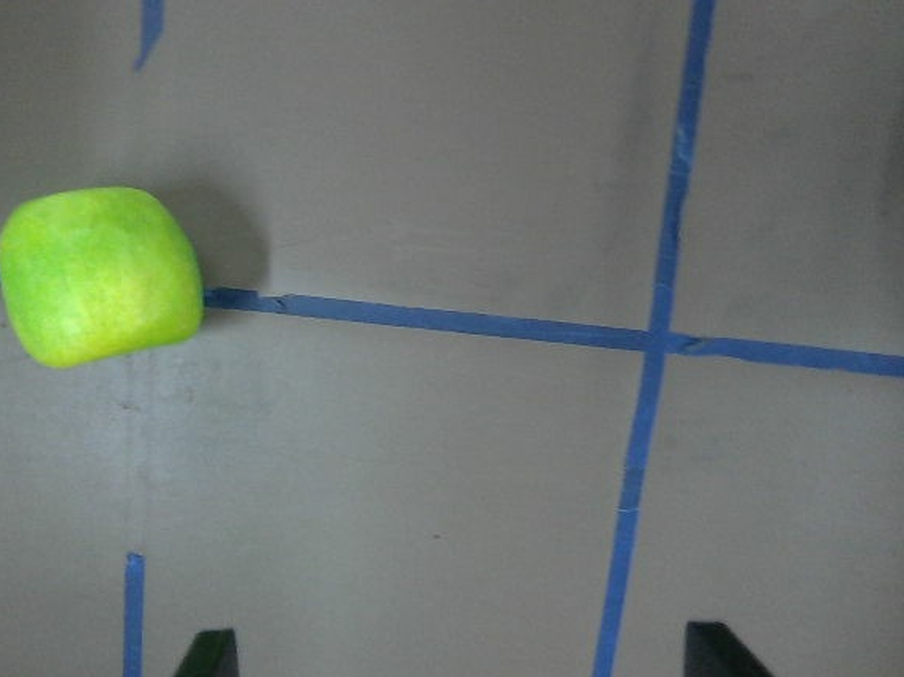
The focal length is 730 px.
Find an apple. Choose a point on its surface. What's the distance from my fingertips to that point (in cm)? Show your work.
Where the fingertips would meet: at (456, 643), depth ~ 16.0 cm
Apple: at (100, 269), depth ~ 29.0 cm
Forward = object depth - fingertip depth = 29.0 - 16.0 = 13.0 cm
Right of the fingertips ~ -13.1 cm
Down from the fingertips ~ -10.1 cm
Distance = sqrt(forward**2 + right**2 + down**2) = sqrt(13.0**2 + (-13.1)**2 + (-10.1)**2) = 21.0 cm
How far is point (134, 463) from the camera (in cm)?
36.9
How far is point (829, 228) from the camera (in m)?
0.33
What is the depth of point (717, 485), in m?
0.36
